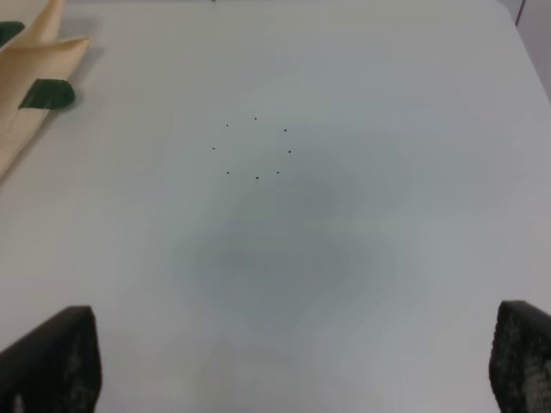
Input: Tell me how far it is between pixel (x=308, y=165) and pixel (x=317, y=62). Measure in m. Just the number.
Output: 0.170
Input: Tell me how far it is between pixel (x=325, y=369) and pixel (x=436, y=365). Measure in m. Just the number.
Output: 0.080
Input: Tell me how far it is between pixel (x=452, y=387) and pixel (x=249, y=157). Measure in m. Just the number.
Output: 0.275
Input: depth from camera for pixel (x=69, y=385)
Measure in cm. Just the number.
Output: 11.2
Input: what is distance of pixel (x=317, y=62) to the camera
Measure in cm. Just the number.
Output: 61.9
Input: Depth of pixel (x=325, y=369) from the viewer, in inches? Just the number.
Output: 14.9
